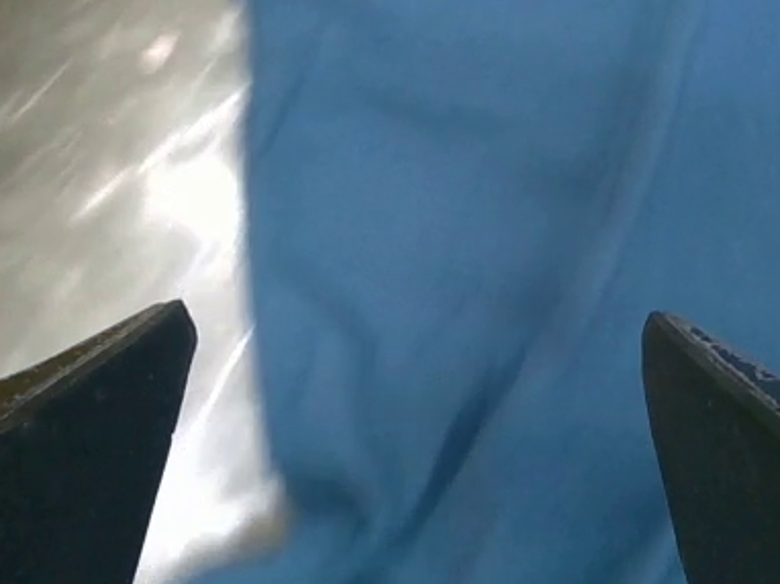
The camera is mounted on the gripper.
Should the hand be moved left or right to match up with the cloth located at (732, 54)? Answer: right
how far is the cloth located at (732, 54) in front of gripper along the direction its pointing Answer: 186 millimeters
